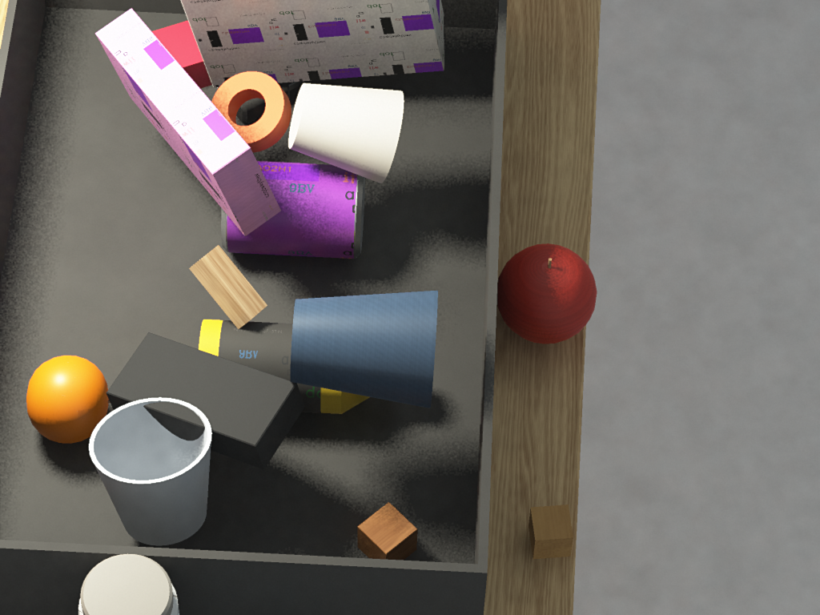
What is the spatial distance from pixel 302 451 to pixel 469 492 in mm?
132

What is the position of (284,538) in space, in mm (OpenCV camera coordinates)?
(-94, 173, 1972)

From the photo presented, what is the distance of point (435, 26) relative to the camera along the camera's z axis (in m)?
2.109

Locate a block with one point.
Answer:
[228, 287]

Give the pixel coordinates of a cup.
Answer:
(348, 127)

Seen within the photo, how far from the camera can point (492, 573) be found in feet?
6.438

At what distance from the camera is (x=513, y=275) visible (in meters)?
2.038

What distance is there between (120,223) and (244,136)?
0.136 m

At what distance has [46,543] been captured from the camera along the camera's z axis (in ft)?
6.013

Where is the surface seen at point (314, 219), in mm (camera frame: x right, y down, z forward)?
(-75, -69, 2063)

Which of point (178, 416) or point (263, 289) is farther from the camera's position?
point (263, 289)

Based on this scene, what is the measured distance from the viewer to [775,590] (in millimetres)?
2777

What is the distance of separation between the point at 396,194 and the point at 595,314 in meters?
0.851

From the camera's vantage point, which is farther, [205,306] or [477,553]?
[205,306]

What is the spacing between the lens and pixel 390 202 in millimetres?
2152

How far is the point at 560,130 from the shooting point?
2201 mm

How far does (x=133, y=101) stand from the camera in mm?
2206

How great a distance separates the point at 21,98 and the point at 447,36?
0.368 metres

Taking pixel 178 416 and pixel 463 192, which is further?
pixel 463 192
